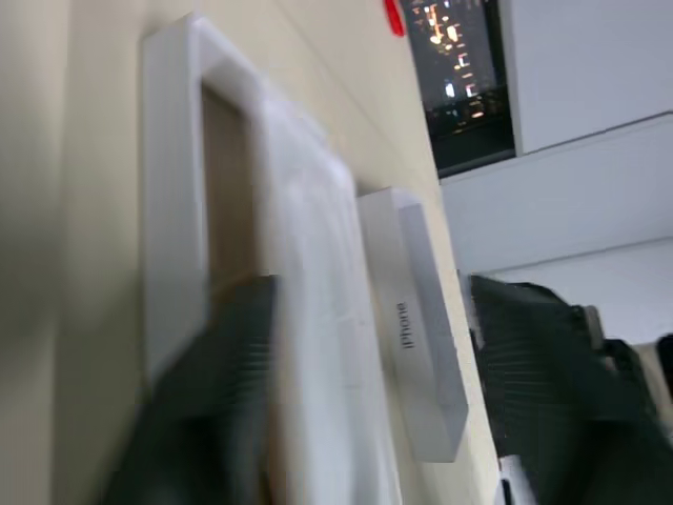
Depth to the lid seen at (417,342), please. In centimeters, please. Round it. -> Maybe 29 cm.
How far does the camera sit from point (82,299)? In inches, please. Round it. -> Point (82,299) sits about 4 in away.
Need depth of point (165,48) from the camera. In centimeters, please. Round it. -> Depth: 12 cm.
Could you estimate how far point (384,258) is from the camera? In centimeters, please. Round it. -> Depth: 29 cm.
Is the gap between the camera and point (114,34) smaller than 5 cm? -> no
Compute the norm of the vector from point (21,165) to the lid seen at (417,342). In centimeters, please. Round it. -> My estimate is 25 cm.
